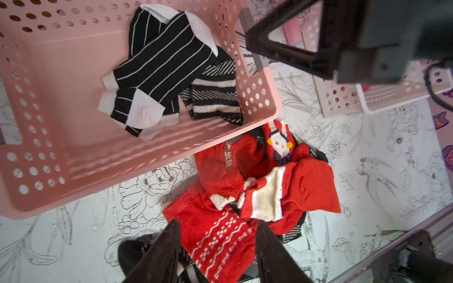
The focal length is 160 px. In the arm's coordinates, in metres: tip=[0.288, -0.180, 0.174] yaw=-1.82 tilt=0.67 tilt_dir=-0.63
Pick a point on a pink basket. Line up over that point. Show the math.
Pink basket: pixel (63, 39)
Going straight down, the gripper lands at: (190, 190)
Offset right in the image ≈ -0.178 m
Offset up in the image ≈ 0.195 m
Image right, in the arm's axes = (cos(yaw), sin(yaw)) = (cos(-1.82), sin(-1.82)) = (-0.247, -0.969)
Image up, in the arm's axes = (-sin(yaw), cos(yaw)) = (0.969, -0.247)
Move = offset right * image right + offset up * image up = -0.178 * (-0.247, -0.969) + 0.195 * (0.969, -0.247) = (0.233, 0.124) m
New position = tip + move = (0.288, -0.180) + (0.233, 0.124) = (0.521, -0.056) m
Length of the move = sqrt(0.233^2 + 0.124^2) = 0.264 m
Lined up to begin with (within 0.02 m)? 0.264 >= 0.02, so no
